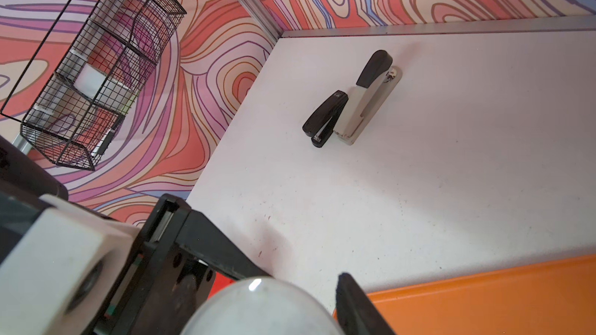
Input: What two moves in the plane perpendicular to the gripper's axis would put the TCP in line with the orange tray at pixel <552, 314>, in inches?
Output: Right 10.2 inches / down 5.7 inches.
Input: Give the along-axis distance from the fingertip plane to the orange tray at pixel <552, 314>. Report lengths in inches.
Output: Approximately 3.2 inches.
